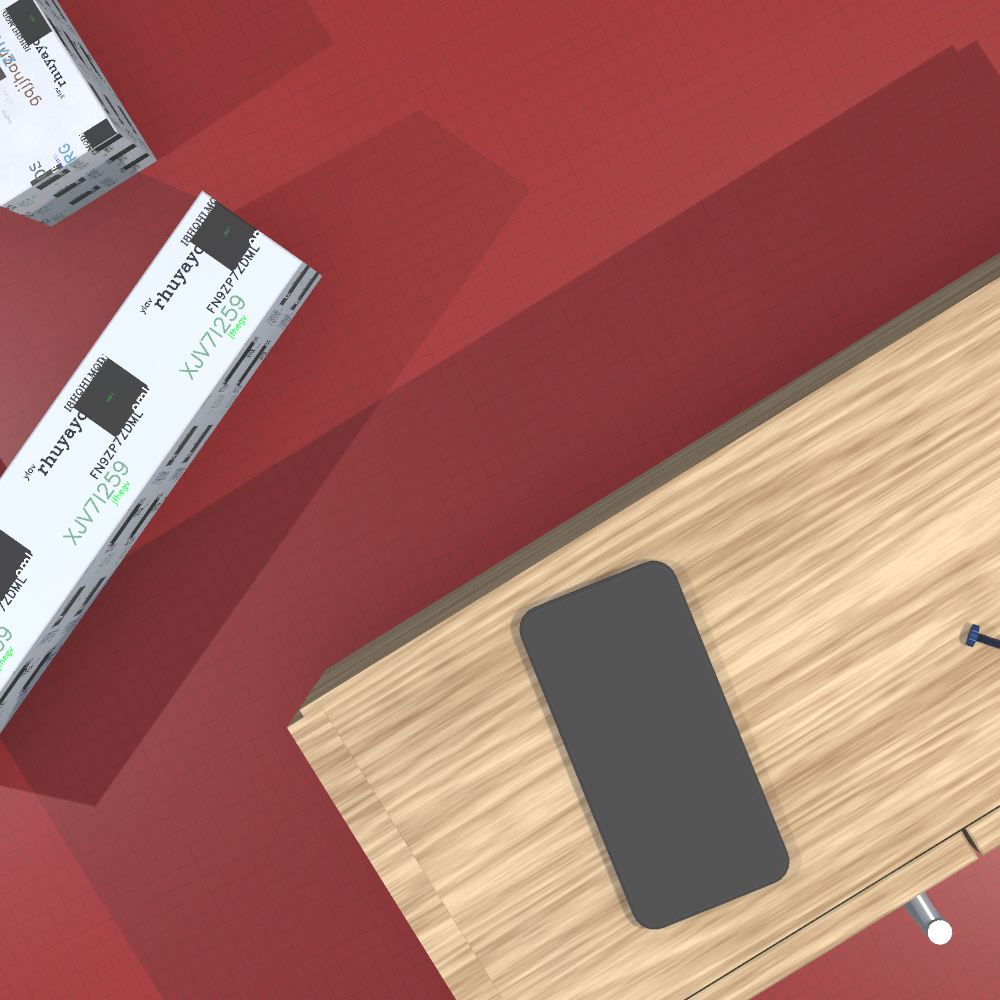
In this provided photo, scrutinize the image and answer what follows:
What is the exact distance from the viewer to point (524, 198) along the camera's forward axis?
185.5 centimetres

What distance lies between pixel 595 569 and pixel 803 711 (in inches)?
4.25

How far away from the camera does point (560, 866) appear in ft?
5.31

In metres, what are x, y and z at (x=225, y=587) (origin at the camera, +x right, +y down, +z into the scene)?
(-0.135, 0.043, 1.860)

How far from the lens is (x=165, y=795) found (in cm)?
186.2

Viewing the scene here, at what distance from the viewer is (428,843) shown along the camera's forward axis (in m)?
1.62

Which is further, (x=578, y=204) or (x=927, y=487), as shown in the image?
(x=578, y=204)

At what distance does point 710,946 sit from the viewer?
1619mm

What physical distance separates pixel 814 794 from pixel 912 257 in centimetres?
34.9

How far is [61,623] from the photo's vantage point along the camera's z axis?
5.750 ft

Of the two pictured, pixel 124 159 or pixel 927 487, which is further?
pixel 124 159

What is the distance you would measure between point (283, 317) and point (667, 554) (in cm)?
27.1

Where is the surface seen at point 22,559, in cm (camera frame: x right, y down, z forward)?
(-21.1, 2.6, 167.2)

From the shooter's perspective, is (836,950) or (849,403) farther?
(836,950)

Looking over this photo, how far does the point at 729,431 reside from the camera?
68.22 inches

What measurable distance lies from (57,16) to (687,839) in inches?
19.40

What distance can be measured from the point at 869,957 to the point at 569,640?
0.34 m

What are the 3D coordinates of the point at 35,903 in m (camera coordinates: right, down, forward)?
(-0.229, 0.199, 1.864)

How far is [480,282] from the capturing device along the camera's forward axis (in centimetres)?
185.6

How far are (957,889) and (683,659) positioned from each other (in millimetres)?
321

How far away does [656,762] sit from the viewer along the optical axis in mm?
1609
